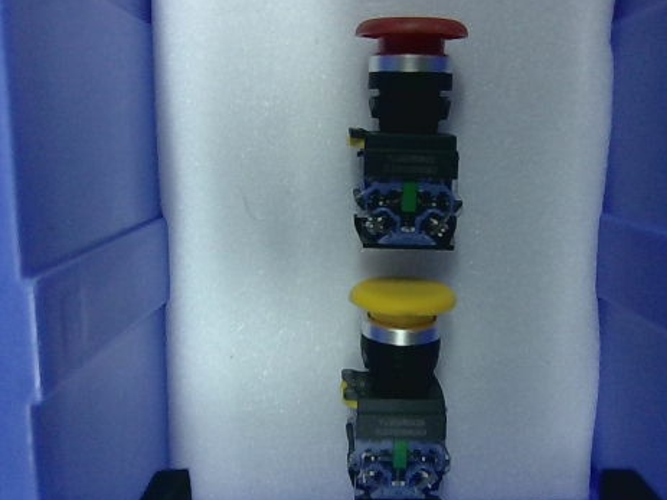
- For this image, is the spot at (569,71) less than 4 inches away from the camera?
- no
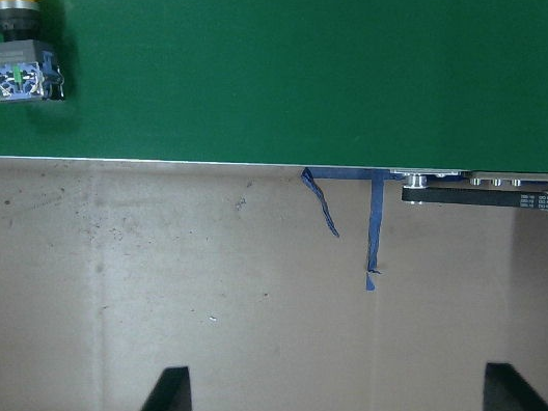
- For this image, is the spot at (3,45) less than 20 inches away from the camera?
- yes
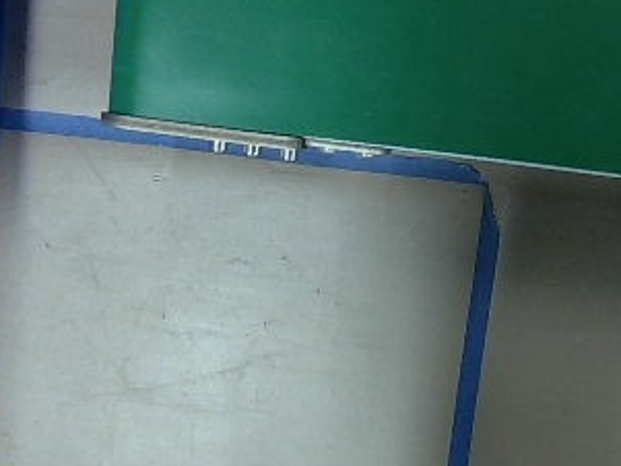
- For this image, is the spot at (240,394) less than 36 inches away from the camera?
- yes
